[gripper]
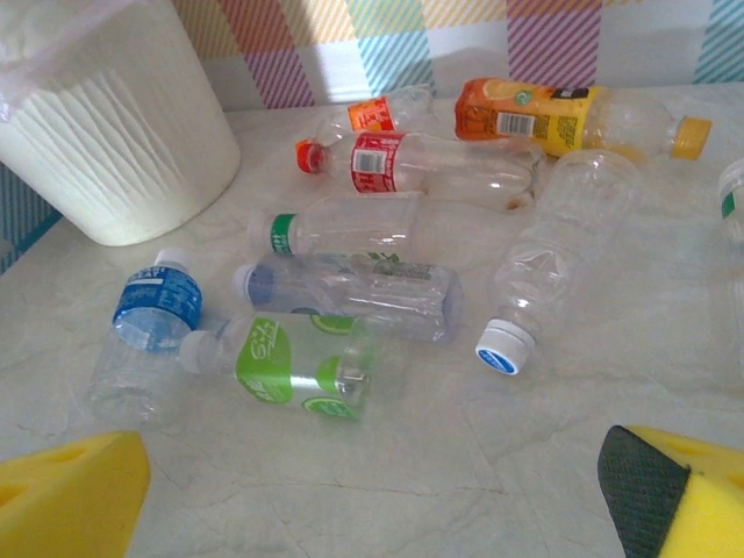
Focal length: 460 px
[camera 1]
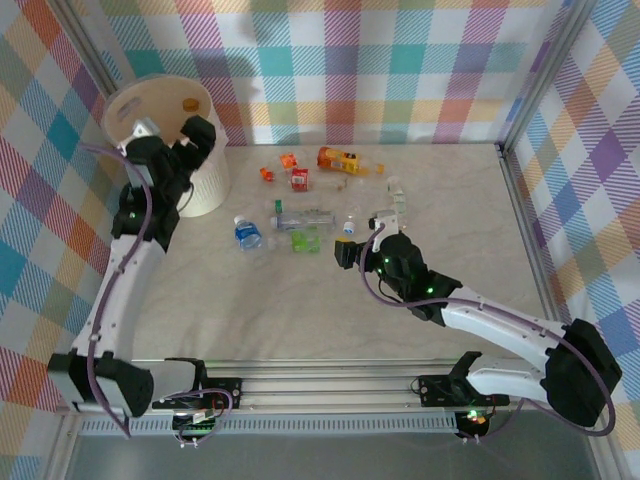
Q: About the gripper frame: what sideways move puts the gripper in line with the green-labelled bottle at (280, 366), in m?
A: left 0.055 m
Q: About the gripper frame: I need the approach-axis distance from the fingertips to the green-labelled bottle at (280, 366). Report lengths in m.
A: 0.162 m
